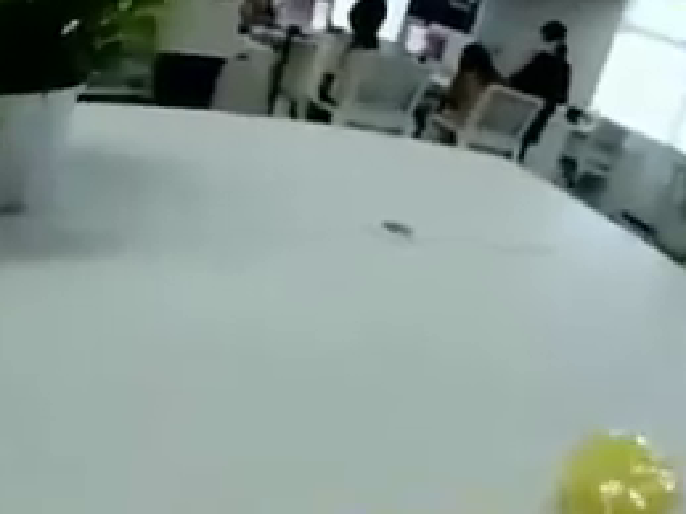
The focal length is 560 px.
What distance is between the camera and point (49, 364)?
32.7cm

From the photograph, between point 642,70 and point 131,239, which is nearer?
point 131,239

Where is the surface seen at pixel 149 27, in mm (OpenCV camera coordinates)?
(-214, -256, 557)

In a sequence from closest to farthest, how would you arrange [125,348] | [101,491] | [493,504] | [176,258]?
[101,491] → [493,504] → [125,348] → [176,258]

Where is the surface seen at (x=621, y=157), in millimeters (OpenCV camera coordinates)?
(2428, -941, 4483)

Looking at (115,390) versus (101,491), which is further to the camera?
(115,390)

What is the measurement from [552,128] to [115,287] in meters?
4.265

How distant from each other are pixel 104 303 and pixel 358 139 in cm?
84.3

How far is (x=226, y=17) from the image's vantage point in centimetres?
264.2

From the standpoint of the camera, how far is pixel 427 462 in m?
0.337

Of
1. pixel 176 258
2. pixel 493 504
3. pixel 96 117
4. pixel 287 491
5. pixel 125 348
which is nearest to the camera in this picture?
pixel 287 491

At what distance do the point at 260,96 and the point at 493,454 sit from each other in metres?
3.291

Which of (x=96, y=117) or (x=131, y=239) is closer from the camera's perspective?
(x=131, y=239)

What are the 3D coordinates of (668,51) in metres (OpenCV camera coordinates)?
(3.082, -2.107, 4.525)

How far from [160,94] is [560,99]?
2.521 m

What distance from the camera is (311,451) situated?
1.052 ft

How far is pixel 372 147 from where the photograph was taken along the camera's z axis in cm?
112.8

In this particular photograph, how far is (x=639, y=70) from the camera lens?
4793 mm

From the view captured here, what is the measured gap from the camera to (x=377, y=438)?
346mm

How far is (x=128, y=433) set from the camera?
29.5cm

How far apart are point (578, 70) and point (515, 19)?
1.197 metres

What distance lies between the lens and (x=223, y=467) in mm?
292

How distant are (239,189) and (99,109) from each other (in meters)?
0.437
